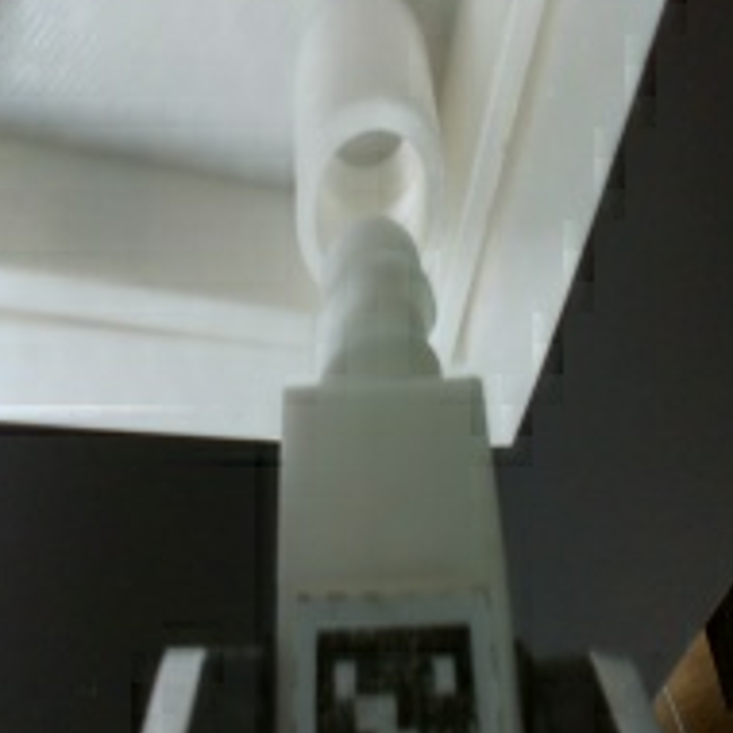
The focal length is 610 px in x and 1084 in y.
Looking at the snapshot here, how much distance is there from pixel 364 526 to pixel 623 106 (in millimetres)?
80

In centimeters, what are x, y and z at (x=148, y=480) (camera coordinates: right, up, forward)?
(-7.4, -2.2, 20.5)

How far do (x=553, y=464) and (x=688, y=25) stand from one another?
99 millimetres

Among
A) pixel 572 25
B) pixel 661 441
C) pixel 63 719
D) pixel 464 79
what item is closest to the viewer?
pixel 572 25

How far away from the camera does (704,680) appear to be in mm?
1730

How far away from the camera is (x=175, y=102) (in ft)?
0.471

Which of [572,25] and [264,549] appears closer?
[572,25]

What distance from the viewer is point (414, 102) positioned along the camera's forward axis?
12.3 cm

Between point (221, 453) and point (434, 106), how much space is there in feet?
0.351

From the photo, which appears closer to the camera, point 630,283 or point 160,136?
point 160,136

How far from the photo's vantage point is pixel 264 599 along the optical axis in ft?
0.801

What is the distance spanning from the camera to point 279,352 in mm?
146

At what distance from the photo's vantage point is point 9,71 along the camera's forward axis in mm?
136

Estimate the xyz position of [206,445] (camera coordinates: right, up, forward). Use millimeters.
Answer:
(-53, -15, 200)

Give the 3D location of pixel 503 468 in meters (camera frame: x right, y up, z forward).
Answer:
(0.049, -0.021, 0.220)

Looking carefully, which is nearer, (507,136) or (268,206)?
(507,136)

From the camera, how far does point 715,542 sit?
0.257 meters

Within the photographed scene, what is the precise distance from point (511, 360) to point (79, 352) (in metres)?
0.104

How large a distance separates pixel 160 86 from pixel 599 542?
0.193 m

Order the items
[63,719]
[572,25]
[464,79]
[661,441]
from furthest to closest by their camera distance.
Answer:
[63,719] > [661,441] > [464,79] > [572,25]

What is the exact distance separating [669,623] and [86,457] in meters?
0.250

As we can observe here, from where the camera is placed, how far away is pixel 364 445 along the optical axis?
8.1 centimetres

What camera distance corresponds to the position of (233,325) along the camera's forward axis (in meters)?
0.141
